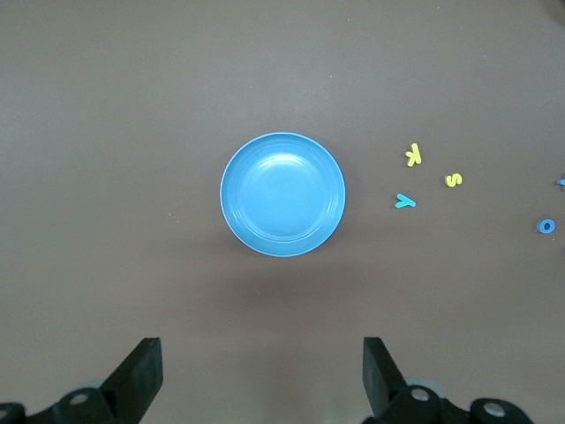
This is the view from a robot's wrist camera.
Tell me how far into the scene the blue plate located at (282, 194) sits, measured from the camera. Around 0.559 m.
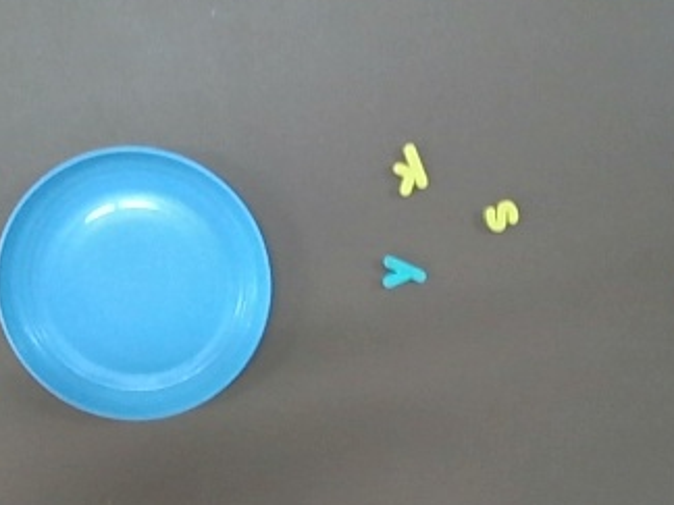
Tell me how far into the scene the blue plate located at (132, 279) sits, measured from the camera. Around 0.584 m.
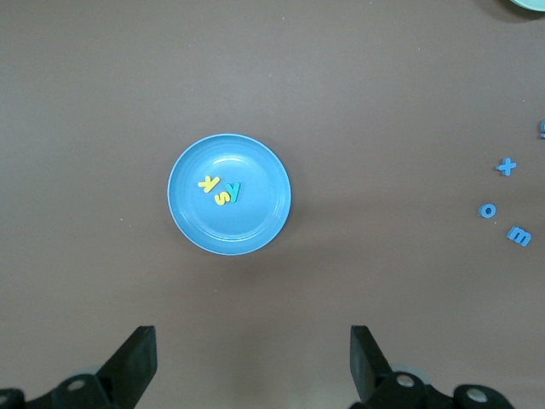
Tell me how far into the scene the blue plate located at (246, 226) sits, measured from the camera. Around 0.556 m.
